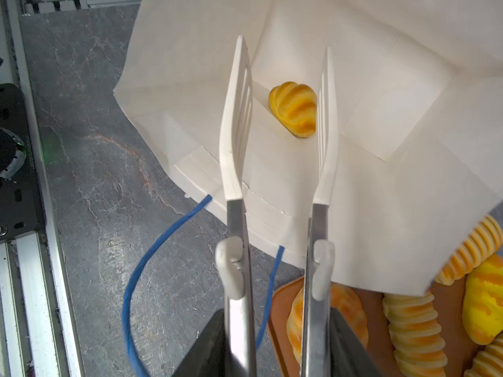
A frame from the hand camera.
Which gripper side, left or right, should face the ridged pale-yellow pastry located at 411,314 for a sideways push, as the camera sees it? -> Right.
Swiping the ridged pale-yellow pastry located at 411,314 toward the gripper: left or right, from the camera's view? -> Left.
